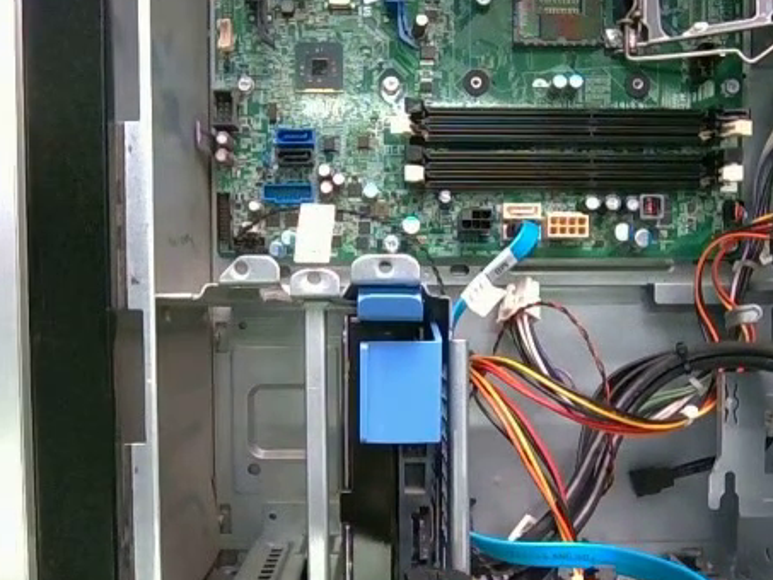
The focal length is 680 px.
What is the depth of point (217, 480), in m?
0.32
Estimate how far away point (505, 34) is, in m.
0.31
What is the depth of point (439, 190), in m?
0.31
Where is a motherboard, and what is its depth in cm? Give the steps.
Position in the image: (425, 77)
Endpoints: (212, 91), (743, 91)
Size in pixels = 743 - 212 = 531 px
Physical size ≈ 24.1 cm
Depth = focal length × physical size / size in pixels = 680 × 24.1 / 531 = 30.9 cm
